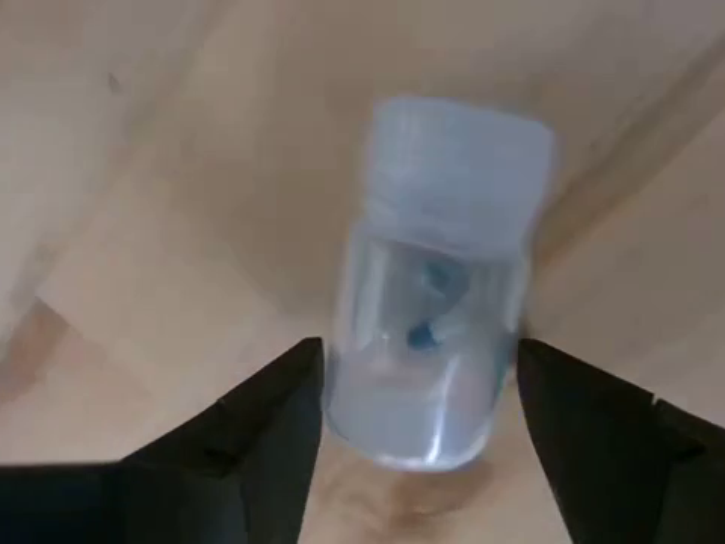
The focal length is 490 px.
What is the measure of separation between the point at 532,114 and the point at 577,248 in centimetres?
3.0

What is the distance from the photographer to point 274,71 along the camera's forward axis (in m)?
0.108

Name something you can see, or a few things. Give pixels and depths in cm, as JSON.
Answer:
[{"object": "light wooden table", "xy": [73, 182], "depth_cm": 12.6}]

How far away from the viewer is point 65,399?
0.477 feet

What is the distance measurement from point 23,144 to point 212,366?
7.4cm

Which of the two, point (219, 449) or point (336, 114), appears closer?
point (219, 449)

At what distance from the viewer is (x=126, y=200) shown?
0.405ft

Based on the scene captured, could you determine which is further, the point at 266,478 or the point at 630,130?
the point at 630,130

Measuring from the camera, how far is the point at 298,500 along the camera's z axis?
0.085m

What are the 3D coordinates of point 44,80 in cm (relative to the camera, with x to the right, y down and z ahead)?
(-7.7, -4.6, 12.0)

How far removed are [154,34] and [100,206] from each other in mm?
44

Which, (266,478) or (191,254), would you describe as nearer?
(266,478)

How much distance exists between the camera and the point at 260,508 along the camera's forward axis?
0.066 m

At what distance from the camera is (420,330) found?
102 millimetres

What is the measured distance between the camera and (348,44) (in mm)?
103

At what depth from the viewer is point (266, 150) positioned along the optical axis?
0.113 metres

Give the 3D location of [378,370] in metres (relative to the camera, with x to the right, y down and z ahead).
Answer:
(0.004, 0.021, 0.105)

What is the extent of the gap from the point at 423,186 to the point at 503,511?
8.6 cm
